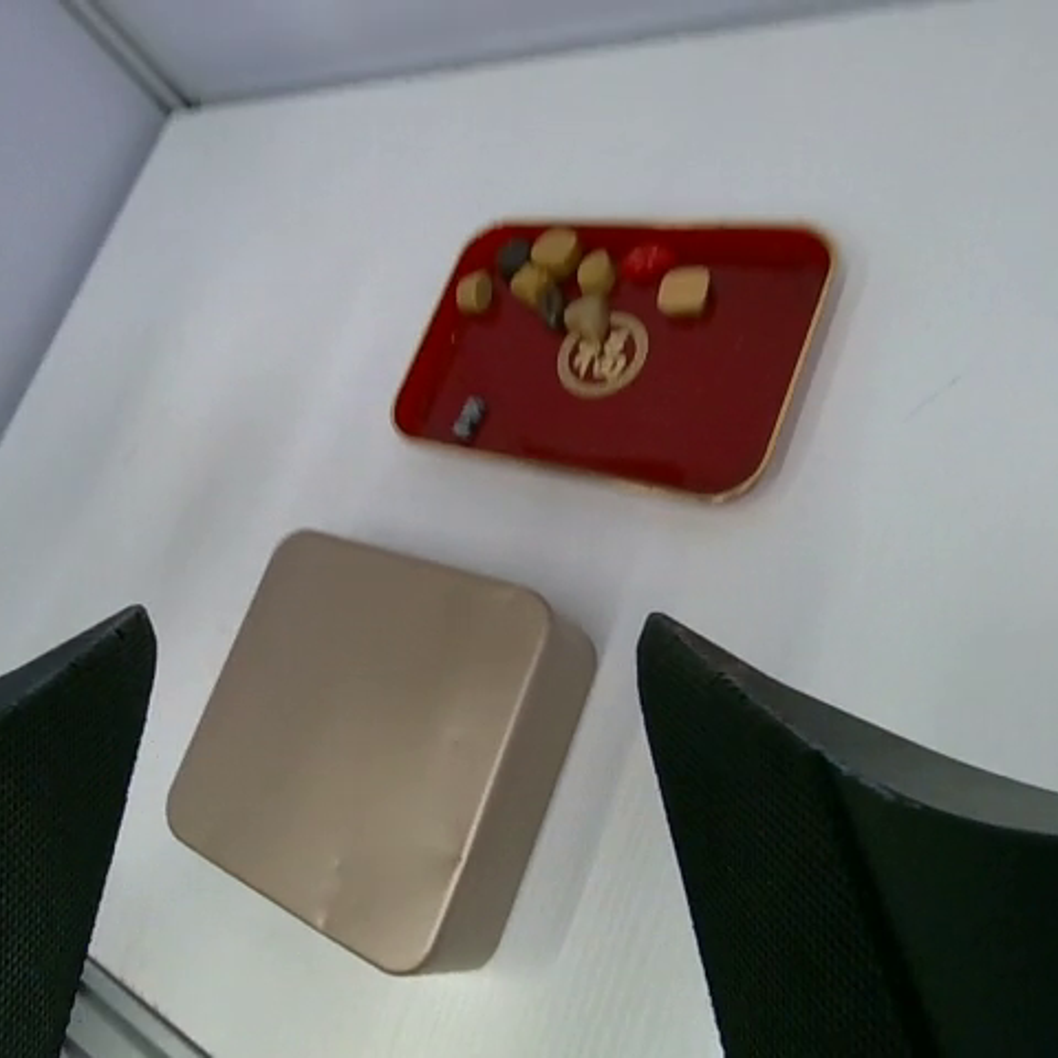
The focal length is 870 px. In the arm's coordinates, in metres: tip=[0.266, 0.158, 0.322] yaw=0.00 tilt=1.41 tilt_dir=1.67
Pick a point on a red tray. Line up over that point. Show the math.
Red tray: pixel (693, 419)
Going straight down, the gripper lands at: (739, 858)
Gap right in the picture ≈ 0.017 m, ignoring height (the point only appears left of the landing spot because of the viewpoint)
Gap up in the picture ≈ 0.220 m
Picture right, in the arm's axes = (cos(yaw), sin(yaw)) = (cos(0.00), sin(0.00)) = (1.000, 0.000)
Picture up, in the arm's axes = (-sin(yaw), cos(yaw)) = (0.000, 1.000)
Move = gap right × picture right + gap up × picture up = 0.017 × (1.000, 0.000) + 0.220 × (0.000, 1.000) = (0.017, 0.220) m
Target = tip + move = (0.266, 0.158) + (0.017, 0.220) = (0.283, 0.378) m
Length of the move = √(0.017² + 0.220²) = 0.221 m
Lined up before moving (within 0.02 m)? 0.221 ≥ 0.02, so no
